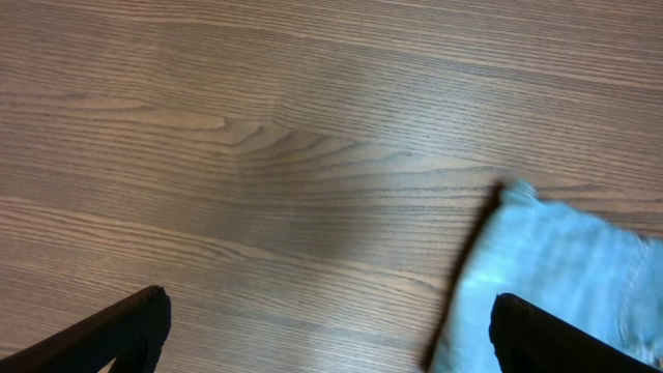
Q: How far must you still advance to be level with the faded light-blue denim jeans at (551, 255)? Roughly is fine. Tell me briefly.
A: About 192 millimeters, forward only.
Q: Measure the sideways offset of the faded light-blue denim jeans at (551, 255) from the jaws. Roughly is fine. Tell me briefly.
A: Maybe 213 millimeters to the right.
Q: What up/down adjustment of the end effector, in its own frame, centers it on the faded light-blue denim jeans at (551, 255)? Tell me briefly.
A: Move the gripper 130 millimeters down.
